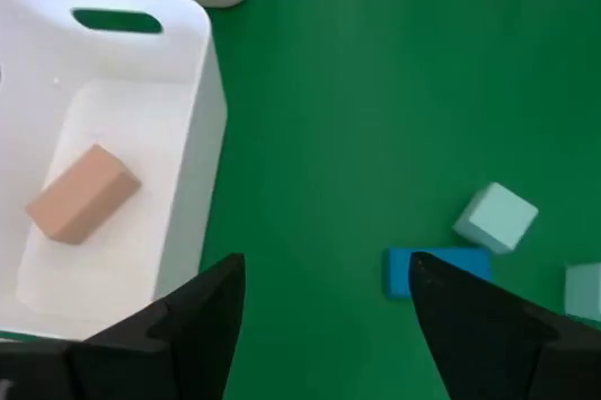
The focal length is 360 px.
Input: camera frame is x right, y down, z forward. where is the mid-table blocks, in cm?
Output: 6.6, 4.1, 21.8
